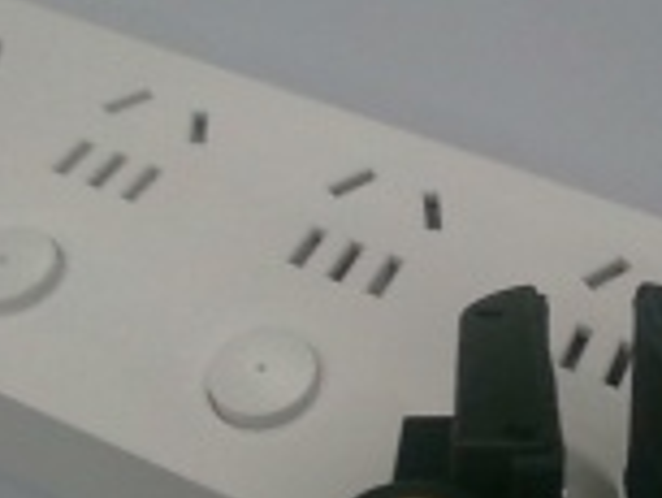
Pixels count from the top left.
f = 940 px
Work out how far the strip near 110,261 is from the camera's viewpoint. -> 0.137 m.
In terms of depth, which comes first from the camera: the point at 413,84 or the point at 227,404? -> The point at 227,404.
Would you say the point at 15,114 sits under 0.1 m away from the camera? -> No.
